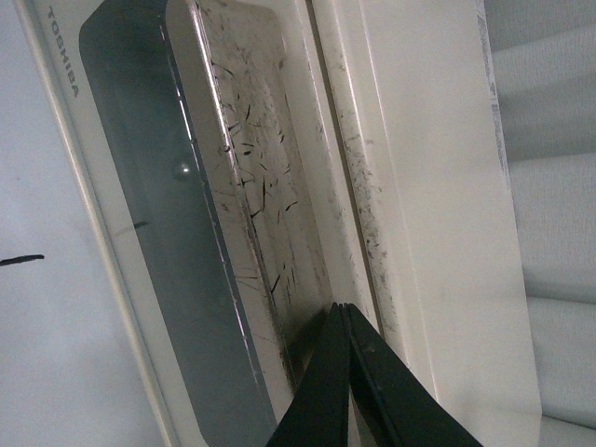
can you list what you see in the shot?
off-white appliance, dark glossy panel, black gripper, pale rippled material

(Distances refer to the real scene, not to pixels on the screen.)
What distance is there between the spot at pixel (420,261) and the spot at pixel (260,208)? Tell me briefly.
Best guess: 58 mm.

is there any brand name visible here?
yes, there is

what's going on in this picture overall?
it's a tilted close-up of a worn off-white appliance with a dark glossy panel and a recessed strip covered in dark scuffs and marks. a black pointed gripper reaches in from the bottom edge. there's a smooth pale surface on the left and pale rippled material on the right.

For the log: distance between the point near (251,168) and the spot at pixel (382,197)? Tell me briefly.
37 mm

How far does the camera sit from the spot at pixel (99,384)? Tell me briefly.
234 mm.

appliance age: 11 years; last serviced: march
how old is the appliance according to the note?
11 years

